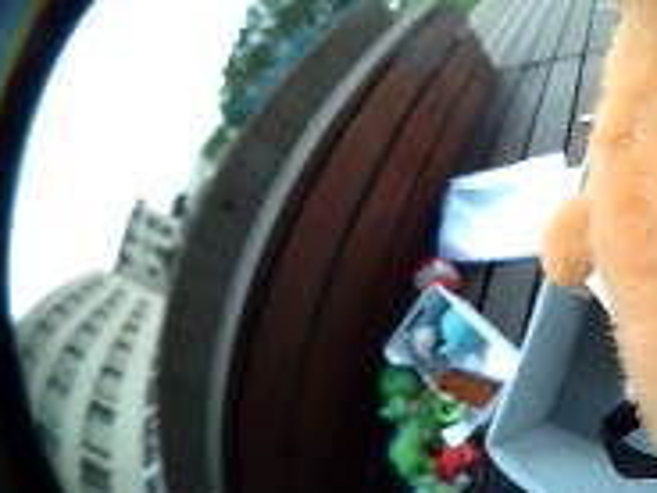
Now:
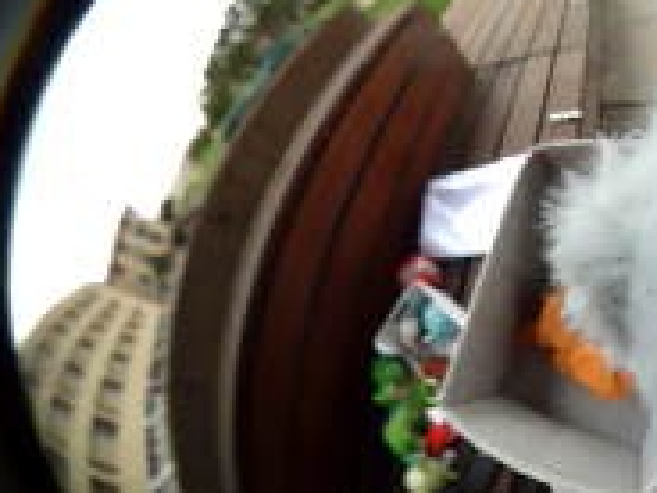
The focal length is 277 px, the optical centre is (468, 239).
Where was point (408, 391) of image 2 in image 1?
[419, 406]
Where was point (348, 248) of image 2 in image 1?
[360, 247]
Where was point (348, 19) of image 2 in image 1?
[368, 16]
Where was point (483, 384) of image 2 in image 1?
[537, 410]
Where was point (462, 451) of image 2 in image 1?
[476, 476]
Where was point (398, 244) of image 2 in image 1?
[414, 246]
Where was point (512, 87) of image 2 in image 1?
[540, 88]
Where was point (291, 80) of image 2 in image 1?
[308, 70]
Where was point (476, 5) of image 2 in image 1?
[503, 6]
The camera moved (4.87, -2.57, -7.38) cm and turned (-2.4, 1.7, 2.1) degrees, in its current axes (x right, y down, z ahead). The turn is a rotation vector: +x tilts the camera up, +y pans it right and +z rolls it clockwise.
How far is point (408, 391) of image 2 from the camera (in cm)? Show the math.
Match in image 1: (419, 406)
Lens distortion: too large to triangulate
Depth ~ 80.8 cm
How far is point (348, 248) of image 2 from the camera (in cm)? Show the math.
Match in image 1: (360, 247)
Lens distortion: too large to triangulate
Depth ~ 93.0 cm
